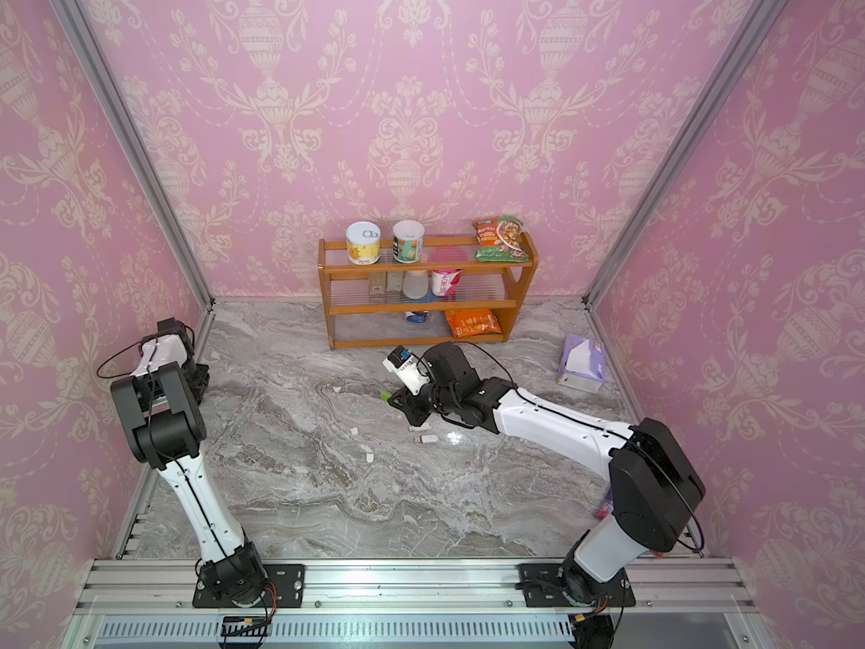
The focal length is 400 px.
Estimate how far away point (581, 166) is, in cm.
93.2
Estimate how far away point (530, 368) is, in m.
1.07
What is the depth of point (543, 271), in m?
1.19
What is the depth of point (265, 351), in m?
1.11
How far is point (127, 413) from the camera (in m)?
0.57
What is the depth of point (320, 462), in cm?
91.3
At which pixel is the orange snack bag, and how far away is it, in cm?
(464, 323), 111.4 cm
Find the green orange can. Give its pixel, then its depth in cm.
(407, 234), 86.2 cm
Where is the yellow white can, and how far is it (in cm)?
(363, 238), 86.6 cm
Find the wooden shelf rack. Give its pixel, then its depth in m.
(451, 295), 0.996 m
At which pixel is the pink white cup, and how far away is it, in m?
(445, 283), 0.984 m
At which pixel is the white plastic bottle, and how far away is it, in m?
(415, 282), 1.007 m
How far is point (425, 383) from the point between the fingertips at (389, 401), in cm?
11.2
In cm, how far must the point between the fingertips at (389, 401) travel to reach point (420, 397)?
11.6
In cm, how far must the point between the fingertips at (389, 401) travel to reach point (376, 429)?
13.8
